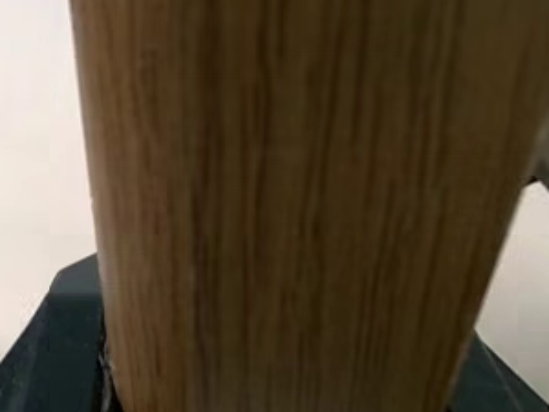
depth to the surface at (57, 401): 6.0 cm
lens-to-surface at (187, 392) distance: 5.7 cm
depth reading for the surface at (282, 372): 5.7 cm
